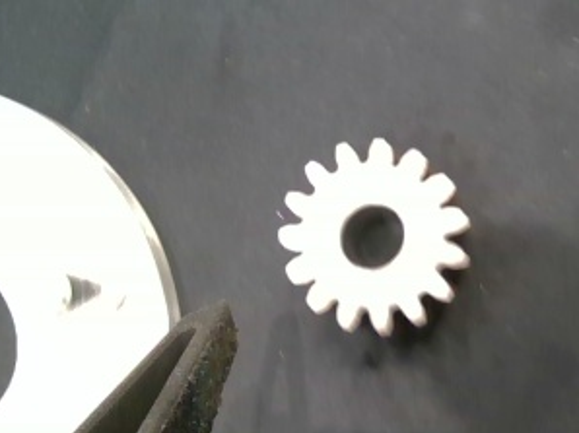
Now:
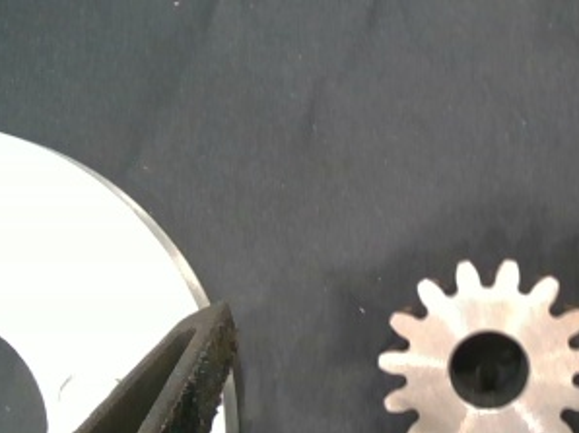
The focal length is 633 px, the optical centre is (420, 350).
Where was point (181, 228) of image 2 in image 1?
[121, 157]
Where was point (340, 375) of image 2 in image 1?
[266, 276]
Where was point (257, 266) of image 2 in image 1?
[188, 185]
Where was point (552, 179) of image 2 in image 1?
[433, 84]
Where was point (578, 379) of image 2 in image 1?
[471, 260]
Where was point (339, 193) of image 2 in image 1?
[252, 114]
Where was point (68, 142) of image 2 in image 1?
[21, 92]
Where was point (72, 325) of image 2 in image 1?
[32, 246]
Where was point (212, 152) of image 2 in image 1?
[143, 89]
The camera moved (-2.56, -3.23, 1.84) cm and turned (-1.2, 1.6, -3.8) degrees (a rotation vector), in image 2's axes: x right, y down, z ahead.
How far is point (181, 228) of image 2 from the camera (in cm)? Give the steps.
Match in image 1: (121, 157)
Lens distortion: small
Corrected for the turn = (121, 157) rotated by (1.2, -1.6, 3.8) degrees = (111, 119)
Shift in y = 119 - 228 = -109 px
Pixels from centre = 119 - 350 = -231 px
Depth = (focal length * move down - pixels from centre * move ahead) / shift = (633 * (-3.23) - (-231) * 1.84) / (-109) = (-2044.59 - (-425.04)) / (-109) = -1619.55 / (-109) = 14.9 cm
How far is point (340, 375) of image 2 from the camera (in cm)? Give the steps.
Match in image 1: (266, 276)
Lens distortion: small
Corrected for the turn = (266, 276) rotated by (1.2, -1.6, 3.8) degrees = (252, 251)
Shift in y = 251 - 375 = -124 px
Pixels from centre = 251 - 350 = -99 px
Depth = (focal length * move down - pixels from centre * move ahead) / shift = (633 * (-3.23) - (-99) * 1.84) / (-124) = (-2044.59 - (-182.16)) / (-124) = -1862.43 / (-124) = 15.0 cm
